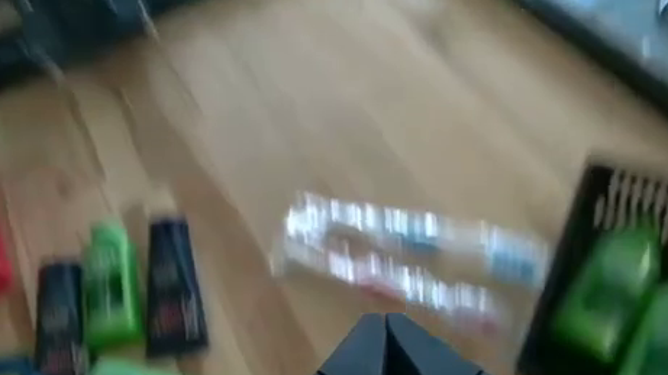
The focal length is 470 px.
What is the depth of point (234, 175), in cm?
39.1
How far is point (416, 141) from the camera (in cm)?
38.5
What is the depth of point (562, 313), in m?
0.278
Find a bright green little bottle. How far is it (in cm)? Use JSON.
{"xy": [112, 285], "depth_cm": 32.9}
